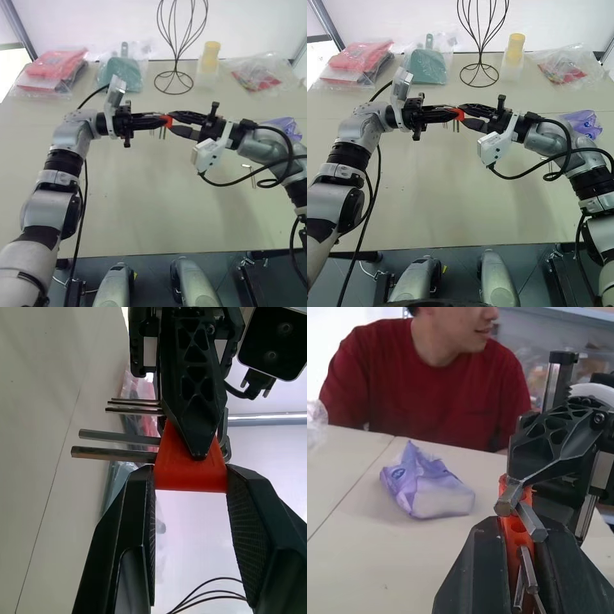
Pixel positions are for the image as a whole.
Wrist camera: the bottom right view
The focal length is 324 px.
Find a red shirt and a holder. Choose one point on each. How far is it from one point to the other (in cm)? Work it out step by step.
Red shirt: pixel (426, 377), depth: about 78.3 cm
Holder: pixel (509, 547), depth: about 7.8 cm
Gap in the image plane: about 34.4 cm
Depth gap = 78.3 - 7.8 = 70.5 cm
Total distance = sqrt(gap in the image plane^2 + depth gap^2) = sqrt(34.4^2 + 70.5^2) = 78.4 cm
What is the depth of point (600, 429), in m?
0.154
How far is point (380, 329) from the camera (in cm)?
75.4
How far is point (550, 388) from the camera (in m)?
0.158
